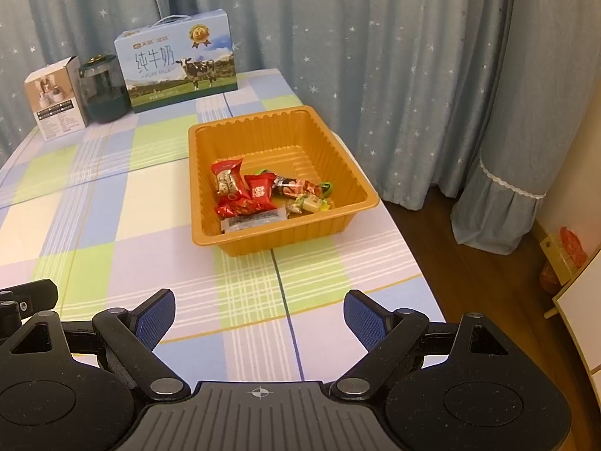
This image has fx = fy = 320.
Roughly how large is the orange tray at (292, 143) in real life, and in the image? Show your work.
Physical span: about 21.6 cm
Edges: (191, 195), (355, 162)
Span in pixels = sqrt((355 - 191)^2 + (195 - 162)^2) = 167 px
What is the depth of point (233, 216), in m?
0.423
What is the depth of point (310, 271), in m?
0.371
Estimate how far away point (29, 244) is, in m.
0.446
